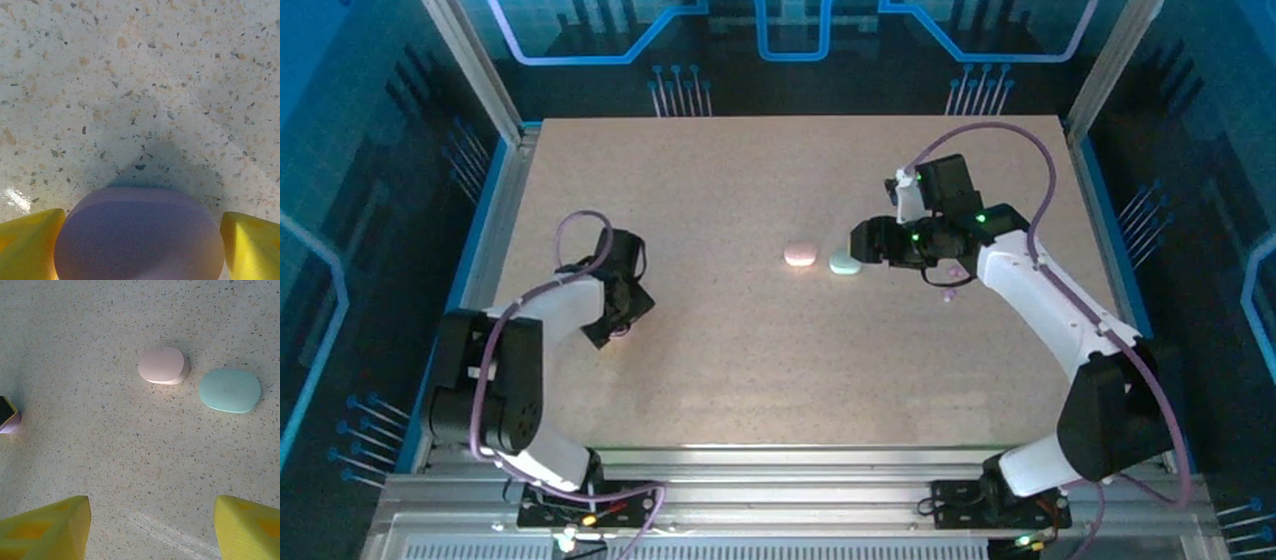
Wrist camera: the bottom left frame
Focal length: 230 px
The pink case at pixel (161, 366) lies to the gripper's right.
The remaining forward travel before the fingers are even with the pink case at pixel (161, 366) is 7.6 inches.
